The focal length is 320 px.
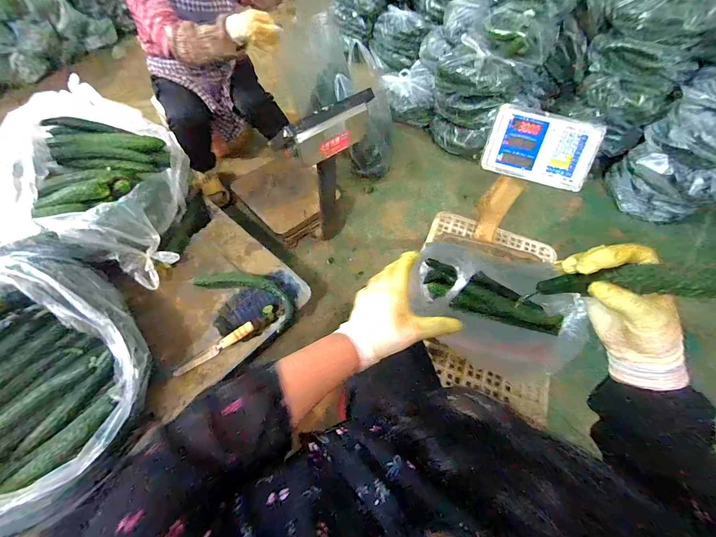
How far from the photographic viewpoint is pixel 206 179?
129.9cm

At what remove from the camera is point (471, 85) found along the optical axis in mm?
1367

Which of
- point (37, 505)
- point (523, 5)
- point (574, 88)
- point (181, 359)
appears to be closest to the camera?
point (37, 505)

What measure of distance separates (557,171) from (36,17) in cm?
253.4

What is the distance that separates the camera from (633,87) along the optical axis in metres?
1.278

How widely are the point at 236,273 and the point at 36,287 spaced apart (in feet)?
1.293

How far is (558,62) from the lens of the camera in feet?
4.511

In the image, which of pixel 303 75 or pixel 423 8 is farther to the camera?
pixel 423 8

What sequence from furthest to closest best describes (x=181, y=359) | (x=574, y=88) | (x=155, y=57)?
(x=574, y=88) > (x=155, y=57) > (x=181, y=359)

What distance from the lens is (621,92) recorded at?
4.262 ft

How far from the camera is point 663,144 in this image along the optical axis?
4.172 feet

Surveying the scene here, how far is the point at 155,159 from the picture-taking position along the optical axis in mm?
933

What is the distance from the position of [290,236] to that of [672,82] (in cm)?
157.7

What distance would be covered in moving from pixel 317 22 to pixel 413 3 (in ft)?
3.887

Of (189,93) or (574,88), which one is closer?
(189,93)

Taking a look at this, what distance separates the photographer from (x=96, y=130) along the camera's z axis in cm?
91.5

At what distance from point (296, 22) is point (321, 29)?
8.4 centimetres

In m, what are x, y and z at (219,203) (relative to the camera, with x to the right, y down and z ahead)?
(-0.545, -0.256, 1.249)

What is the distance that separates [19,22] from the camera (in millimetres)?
1580

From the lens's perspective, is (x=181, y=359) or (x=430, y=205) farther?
(x=430, y=205)

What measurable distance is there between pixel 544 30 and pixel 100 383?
1787 millimetres

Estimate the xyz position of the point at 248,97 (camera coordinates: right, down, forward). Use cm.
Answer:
(-41.0, -64.1, 119.0)

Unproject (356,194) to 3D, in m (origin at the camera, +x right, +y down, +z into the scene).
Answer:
(-0.004, -0.313, 1.341)
